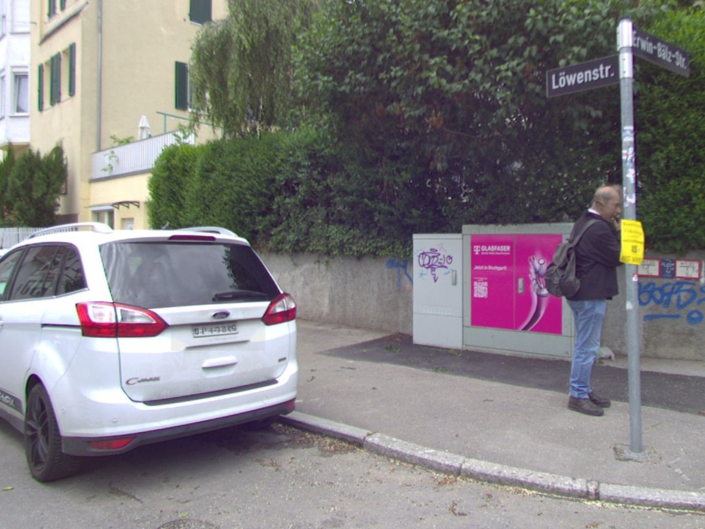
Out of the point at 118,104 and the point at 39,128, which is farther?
the point at 39,128

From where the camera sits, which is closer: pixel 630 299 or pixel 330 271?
pixel 630 299

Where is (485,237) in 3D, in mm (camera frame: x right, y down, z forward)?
(1594, -309, 7032)

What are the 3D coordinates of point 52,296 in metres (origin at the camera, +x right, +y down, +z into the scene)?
(-1.95, 0.20, 4.04)

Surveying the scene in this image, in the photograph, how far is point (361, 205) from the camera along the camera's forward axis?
9.24 m

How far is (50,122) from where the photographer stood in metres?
22.1

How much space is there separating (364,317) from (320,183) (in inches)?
86.5

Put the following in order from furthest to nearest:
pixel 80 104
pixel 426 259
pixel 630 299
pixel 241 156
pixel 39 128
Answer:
pixel 39 128
pixel 80 104
pixel 241 156
pixel 426 259
pixel 630 299

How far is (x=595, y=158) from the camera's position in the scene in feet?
20.7

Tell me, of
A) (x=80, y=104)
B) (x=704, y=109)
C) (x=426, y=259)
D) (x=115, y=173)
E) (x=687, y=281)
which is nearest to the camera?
(x=704, y=109)

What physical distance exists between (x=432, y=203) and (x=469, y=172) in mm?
689

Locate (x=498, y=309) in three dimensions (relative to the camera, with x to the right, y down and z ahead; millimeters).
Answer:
(1724, 521, 6939)

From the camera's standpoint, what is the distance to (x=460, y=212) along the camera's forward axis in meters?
7.39

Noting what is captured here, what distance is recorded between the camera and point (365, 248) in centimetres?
885

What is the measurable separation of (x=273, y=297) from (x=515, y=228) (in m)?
3.41

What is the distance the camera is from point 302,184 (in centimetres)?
1000

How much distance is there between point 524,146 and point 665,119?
1491mm

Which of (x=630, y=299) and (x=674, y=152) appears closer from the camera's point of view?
(x=630, y=299)

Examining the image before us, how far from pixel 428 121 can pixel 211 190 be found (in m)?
6.89

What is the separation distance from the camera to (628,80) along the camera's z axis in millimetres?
3967

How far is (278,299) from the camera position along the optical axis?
4.60 metres

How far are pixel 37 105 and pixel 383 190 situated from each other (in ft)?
65.6

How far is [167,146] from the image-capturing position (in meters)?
16.0
